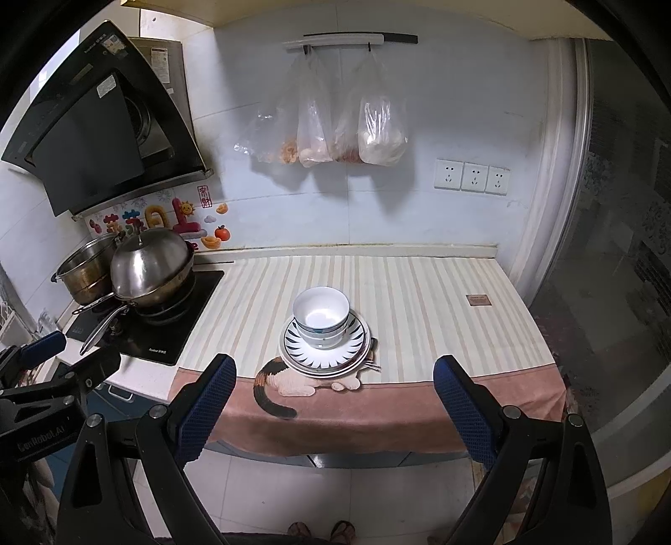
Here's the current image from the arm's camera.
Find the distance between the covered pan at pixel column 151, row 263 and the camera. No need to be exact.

55 centimetres.

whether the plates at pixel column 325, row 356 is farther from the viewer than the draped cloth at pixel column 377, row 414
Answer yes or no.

Yes.

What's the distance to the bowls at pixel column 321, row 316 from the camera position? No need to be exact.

56 centimetres.

